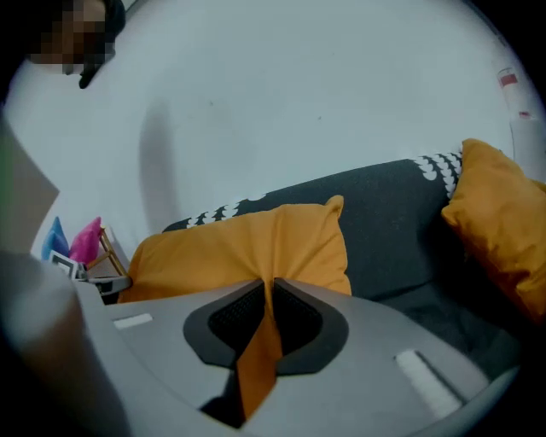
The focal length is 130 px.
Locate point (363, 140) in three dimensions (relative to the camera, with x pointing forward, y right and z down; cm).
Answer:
(22.2, 19.4, -16.3)

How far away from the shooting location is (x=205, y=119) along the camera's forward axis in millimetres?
266

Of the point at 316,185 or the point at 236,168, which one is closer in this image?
the point at 316,185

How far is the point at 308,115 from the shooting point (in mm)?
229

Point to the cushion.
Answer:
(248, 242)

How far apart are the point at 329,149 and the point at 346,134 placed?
52 mm

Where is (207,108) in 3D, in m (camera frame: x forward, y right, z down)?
(0.255, -0.173, -0.278)

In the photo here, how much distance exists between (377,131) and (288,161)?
0.710 ft

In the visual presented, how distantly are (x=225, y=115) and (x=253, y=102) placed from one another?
7.6 cm

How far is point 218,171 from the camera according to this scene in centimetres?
30.6

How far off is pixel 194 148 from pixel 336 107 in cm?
36.6

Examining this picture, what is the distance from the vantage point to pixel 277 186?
292mm

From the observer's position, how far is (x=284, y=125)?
0.25 m

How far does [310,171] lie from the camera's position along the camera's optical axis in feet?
0.88

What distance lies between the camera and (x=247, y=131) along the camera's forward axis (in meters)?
0.26

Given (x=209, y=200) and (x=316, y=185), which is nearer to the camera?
(x=316, y=185)

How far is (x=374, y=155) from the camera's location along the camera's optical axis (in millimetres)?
226

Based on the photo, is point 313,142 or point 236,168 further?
point 236,168
